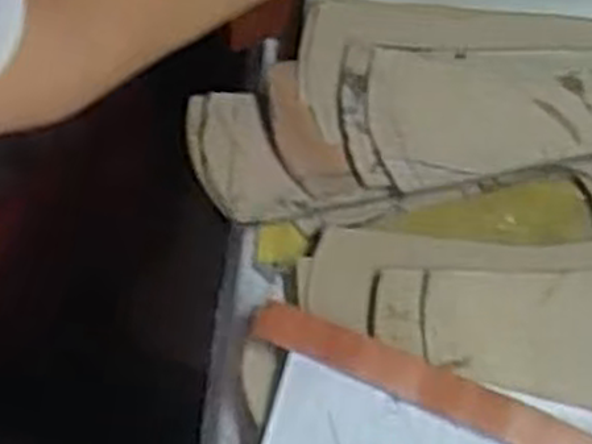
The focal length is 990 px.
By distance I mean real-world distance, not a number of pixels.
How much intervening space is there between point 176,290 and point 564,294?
2.514 ft

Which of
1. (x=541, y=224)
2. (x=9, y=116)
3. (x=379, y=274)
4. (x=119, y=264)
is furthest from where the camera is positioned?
(x=119, y=264)

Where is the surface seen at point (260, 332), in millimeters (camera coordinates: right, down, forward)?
(-15, 49, 451)

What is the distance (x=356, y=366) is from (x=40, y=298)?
0.817m

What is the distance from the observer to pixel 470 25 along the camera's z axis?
55.8cm

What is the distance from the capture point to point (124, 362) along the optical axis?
123.1 centimetres

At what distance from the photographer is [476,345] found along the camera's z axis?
0.467 m

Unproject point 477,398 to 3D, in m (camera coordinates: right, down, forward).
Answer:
(0.081, 0.079, 0.443)

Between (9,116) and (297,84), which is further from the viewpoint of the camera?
(297,84)

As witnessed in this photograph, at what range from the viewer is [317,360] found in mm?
445

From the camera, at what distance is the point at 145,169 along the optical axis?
112.3cm

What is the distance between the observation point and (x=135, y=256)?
118.6 cm

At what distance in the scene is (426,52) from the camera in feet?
1.809

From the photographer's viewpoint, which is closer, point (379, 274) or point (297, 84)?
point (379, 274)

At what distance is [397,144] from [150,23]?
7.76 inches

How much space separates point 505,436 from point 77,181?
78.4 centimetres

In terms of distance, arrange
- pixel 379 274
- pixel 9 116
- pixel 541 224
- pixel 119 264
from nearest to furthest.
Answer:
pixel 9 116 → pixel 379 274 → pixel 541 224 → pixel 119 264

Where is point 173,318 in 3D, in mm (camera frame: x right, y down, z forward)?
(-142, 112, 1218)

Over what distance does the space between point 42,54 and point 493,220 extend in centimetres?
27.7

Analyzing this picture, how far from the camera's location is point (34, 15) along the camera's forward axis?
13.11 inches

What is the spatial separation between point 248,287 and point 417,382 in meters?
0.105

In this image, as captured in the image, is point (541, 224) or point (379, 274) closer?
point (379, 274)

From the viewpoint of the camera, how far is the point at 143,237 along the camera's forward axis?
3.847 feet
